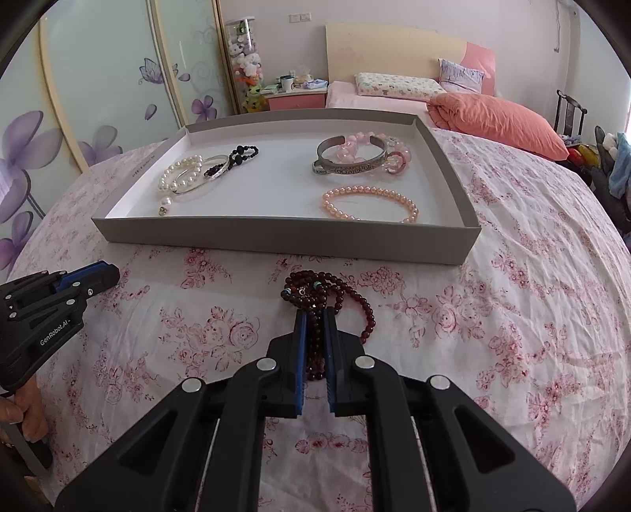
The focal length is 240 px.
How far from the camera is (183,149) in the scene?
11.57 inches

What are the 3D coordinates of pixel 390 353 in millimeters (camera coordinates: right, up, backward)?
(39, -50, -114)

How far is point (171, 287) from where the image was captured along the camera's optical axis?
0.490 feet

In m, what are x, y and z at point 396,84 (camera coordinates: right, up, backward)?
(0.561, 1.178, -1.299)

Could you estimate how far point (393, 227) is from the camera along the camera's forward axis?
125 millimetres

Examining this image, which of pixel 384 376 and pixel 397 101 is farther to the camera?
pixel 397 101

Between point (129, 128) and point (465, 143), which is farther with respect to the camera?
point (129, 128)

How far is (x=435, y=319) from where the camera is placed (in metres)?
0.12

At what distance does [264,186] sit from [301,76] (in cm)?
195.7

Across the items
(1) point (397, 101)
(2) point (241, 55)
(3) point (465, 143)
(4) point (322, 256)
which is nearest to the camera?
(4) point (322, 256)

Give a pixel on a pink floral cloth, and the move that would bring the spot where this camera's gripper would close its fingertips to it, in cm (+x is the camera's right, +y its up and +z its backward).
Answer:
[493, 315], offset (10.8, 0.0, 1.2)

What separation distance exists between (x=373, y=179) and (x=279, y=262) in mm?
116

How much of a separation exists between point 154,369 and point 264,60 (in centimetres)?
228.7

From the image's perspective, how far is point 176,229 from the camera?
153mm

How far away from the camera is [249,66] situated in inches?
57.39

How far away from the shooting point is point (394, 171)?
207 mm

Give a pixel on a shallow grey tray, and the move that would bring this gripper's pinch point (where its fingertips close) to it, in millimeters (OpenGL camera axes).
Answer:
[276,236], offset (-24, 48, -14)

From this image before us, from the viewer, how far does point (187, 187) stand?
9.00 inches

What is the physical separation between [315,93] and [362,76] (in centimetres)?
37.9
